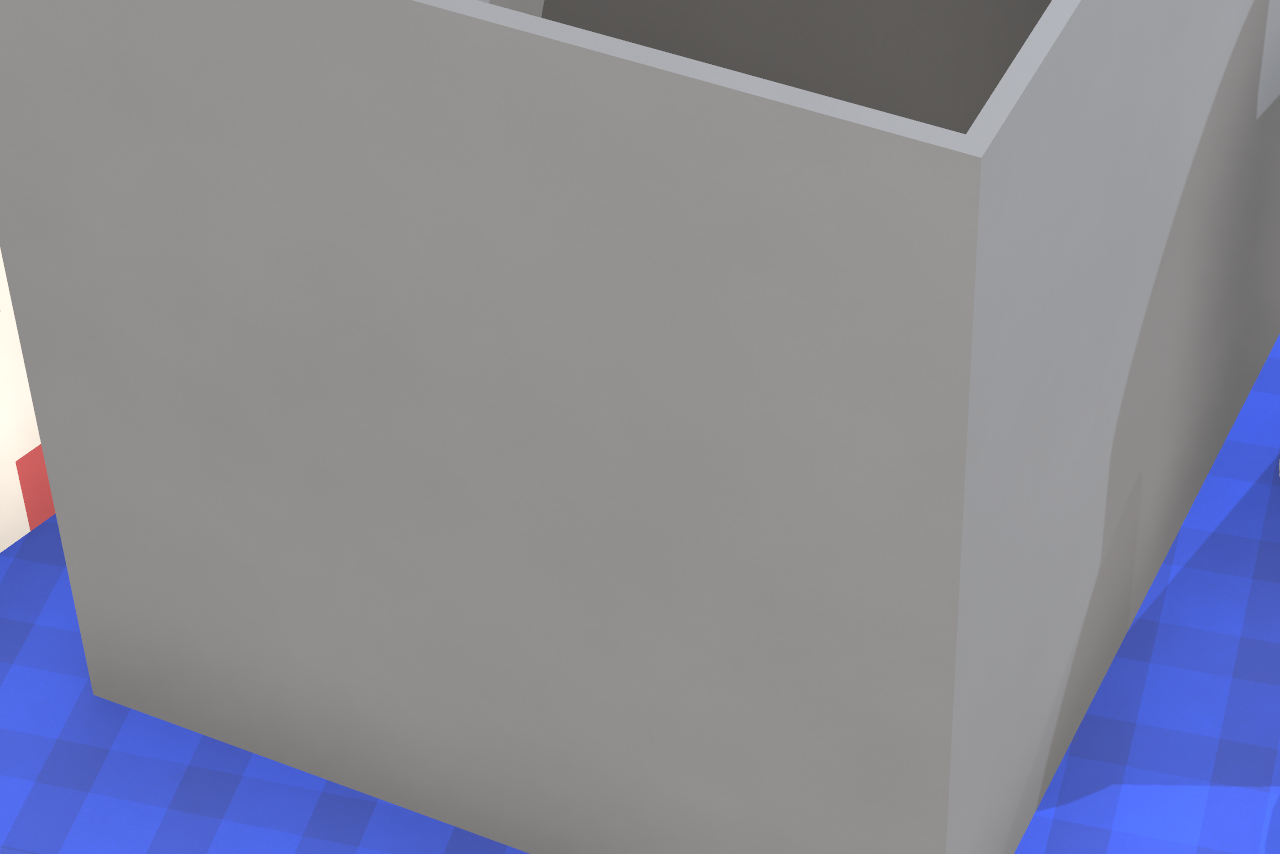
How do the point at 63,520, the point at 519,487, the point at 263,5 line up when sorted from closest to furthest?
the point at 263,5 → the point at 519,487 → the point at 63,520

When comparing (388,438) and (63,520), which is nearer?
(388,438)

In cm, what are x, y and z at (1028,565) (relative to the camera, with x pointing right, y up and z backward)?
(7.4, -2.6, -65.9)

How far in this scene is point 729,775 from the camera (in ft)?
2.231

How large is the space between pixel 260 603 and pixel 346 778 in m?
0.050

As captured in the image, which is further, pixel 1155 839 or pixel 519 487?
pixel 1155 839

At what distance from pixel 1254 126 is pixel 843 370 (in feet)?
0.598

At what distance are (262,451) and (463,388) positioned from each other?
2.31 inches

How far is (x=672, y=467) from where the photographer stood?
627mm

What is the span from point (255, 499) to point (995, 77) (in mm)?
168

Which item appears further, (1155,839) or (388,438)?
(1155,839)

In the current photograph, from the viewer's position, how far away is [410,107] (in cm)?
59.6

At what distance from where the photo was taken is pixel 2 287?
0.754 meters

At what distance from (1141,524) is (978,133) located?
0.217 m

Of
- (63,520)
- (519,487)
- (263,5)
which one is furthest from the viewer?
(63,520)

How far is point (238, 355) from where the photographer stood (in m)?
0.662

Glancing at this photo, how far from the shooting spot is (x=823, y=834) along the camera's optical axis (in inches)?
26.73

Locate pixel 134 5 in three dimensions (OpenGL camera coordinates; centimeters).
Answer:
(-8.9, 7.4, -61.0)

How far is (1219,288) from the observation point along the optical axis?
2.468 feet

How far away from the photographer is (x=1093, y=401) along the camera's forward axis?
0.670 metres

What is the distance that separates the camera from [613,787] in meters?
0.700

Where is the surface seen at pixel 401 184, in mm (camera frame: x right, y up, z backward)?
(-42, 43, -610)

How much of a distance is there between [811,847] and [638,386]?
0.117 meters
